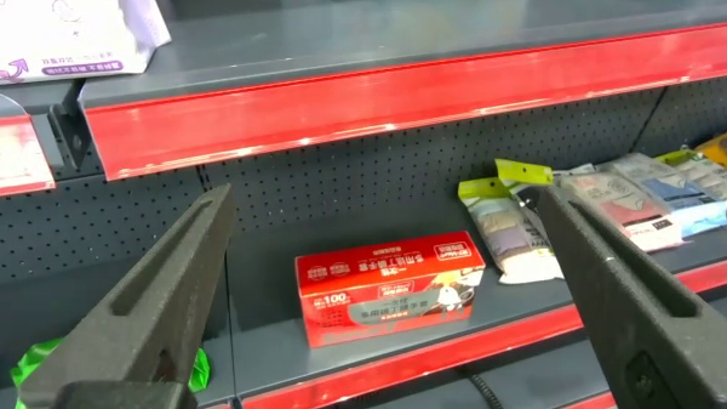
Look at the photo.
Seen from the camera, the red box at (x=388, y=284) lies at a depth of 487 millimeters.
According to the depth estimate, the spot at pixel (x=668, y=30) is 296 millimeters from the camera.
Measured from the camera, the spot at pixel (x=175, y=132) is 229 millimeters away.
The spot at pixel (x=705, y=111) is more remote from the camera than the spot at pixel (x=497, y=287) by 213 millimeters.
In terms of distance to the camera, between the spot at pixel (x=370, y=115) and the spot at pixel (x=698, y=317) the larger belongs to the spot at pixel (x=370, y=115).
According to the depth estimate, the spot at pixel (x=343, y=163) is 699 millimeters from the camera.
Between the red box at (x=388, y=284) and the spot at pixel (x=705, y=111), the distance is 819 millimeters.
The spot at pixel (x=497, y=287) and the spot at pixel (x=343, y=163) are 327 millimeters apart.
